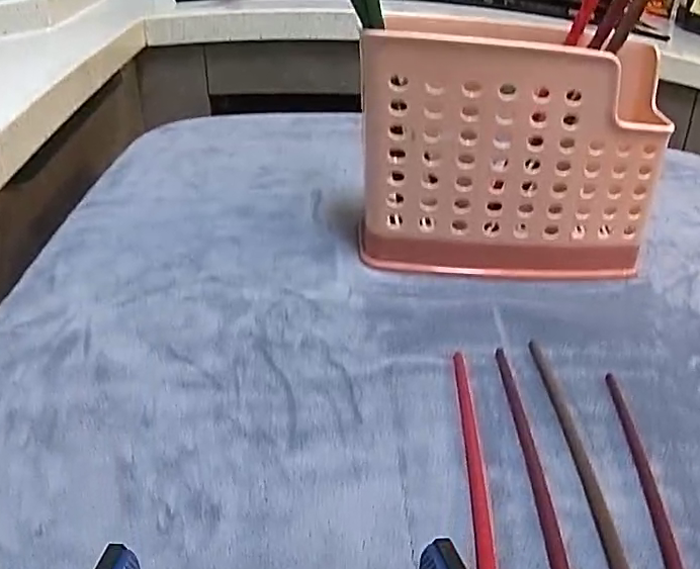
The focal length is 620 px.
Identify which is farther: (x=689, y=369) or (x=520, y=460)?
(x=689, y=369)

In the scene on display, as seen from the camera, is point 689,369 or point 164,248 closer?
point 689,369

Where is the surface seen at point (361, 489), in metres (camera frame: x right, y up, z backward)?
(0.006, -0.084, -0.246)

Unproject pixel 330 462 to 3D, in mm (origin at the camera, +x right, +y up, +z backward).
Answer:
(-8, -75, -257)

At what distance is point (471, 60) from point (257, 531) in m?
0.24

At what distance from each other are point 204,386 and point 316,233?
5.93 inches

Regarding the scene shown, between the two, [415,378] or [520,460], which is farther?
[415,378]

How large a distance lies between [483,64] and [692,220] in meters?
0.27

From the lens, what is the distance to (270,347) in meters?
0.32

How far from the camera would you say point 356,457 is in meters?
0.26

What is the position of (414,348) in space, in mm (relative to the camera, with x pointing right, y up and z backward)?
(33, -32, -318)

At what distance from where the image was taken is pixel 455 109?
1.043ft

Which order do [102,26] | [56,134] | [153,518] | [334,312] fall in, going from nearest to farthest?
1. [153,518]
2. [334,312]
3. [56,134]
4. [102,26]

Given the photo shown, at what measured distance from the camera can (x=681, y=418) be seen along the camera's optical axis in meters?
0.28

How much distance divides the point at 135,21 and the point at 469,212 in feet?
1.90

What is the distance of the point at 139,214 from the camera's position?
1.420 feet

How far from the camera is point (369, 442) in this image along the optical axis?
0.27 meters

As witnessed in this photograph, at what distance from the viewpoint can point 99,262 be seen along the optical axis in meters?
0.38

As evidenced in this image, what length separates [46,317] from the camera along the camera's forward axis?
334mm

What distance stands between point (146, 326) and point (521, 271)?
0.22 m

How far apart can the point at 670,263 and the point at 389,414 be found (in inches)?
9.98

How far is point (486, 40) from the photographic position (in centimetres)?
29.6

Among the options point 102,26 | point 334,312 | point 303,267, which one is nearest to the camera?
point 334,312
